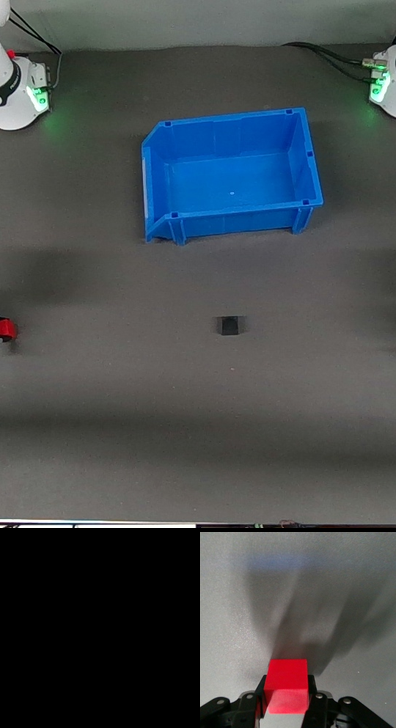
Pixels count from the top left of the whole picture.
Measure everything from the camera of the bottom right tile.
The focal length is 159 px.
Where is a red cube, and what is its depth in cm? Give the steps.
Position in the image: (286, 685)
Endpoints: (286, 659), (286, 713)
Apparent span = 713 - 659 = 54 px
Physical span ≈ 4.7 cm
Depth = focal length × physical span / apparent span = 159 × 4.7 / 54 = 13.8 cm
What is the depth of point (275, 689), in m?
0.12
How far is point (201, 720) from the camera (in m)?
0.09
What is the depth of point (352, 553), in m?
0.10
